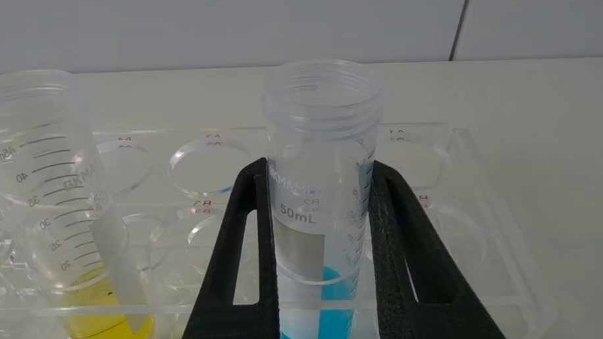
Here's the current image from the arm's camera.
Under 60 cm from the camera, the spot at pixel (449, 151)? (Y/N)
Y
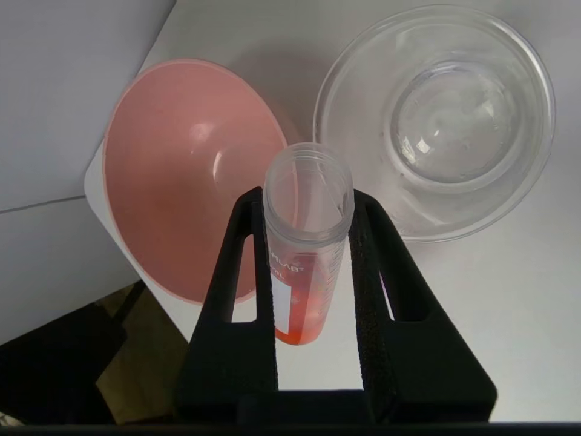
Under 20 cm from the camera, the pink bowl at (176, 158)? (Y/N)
N
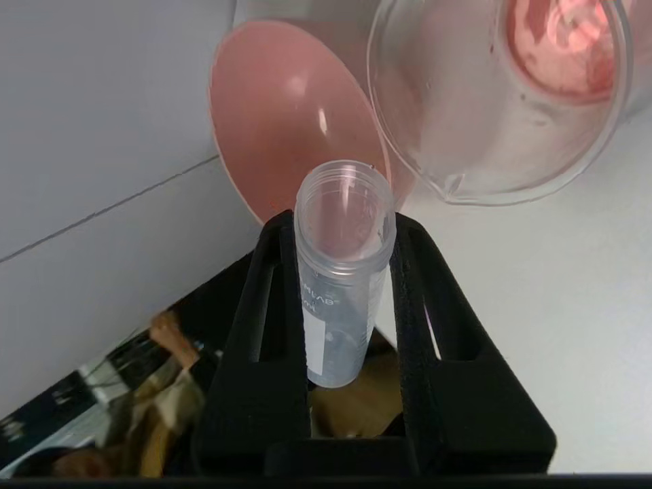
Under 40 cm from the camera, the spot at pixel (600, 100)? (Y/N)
Y
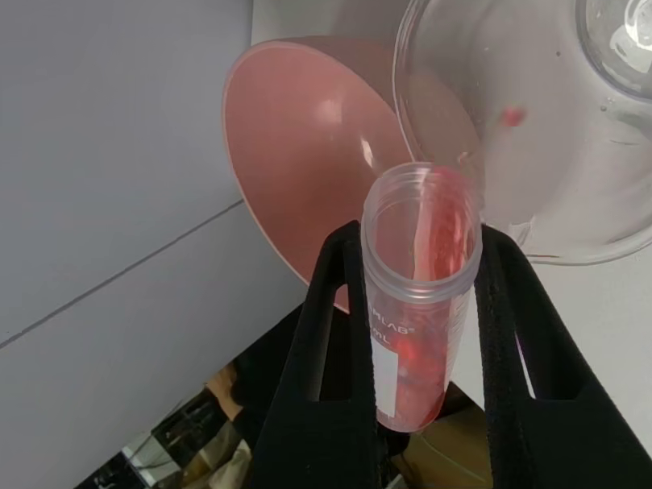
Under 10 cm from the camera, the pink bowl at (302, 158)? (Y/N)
N
